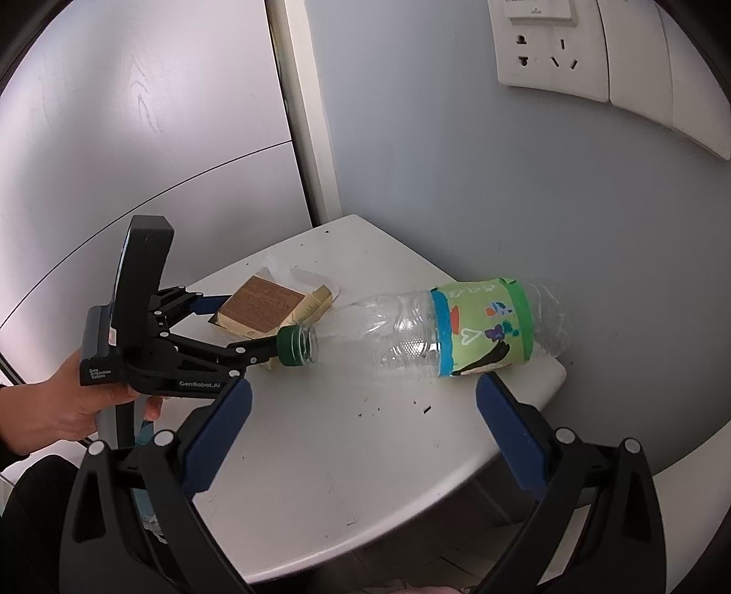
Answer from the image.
1. What's the spatial distance between the green cap near (292, 347) and the surface at (165, 157)?
roughly 38.8 cm
2. Between the surface at (341, 71) and the small white corner table near (365, 457), what's the distance?
roughly 39.9 cm
3. Tell me the distance between the camera and the small white corner table near (365, 457).
roughly 14.8 cm
4. Depth estimate for the surface at (356, 420), please.
roughly 16.7 cm
5. Ranking the green cap near (292, 347) and the surface at (165, 157) by distance from the camera, which comes out farther?
the surface at (165, 157)
